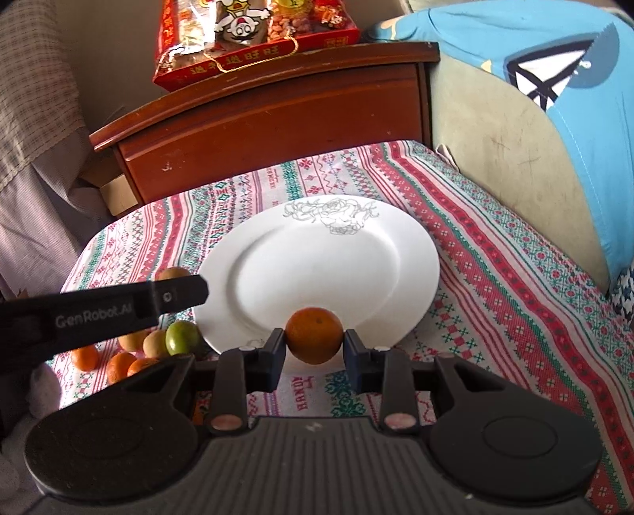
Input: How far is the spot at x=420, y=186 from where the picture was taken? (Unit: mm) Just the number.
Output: 315
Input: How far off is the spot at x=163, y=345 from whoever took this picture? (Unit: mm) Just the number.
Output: 199
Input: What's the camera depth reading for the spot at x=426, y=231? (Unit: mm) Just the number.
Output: 241
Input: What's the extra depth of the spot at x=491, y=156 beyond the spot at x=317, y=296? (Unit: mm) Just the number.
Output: 52
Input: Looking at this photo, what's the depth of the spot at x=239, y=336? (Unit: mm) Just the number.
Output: 201
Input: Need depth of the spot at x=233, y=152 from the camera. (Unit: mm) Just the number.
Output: 369
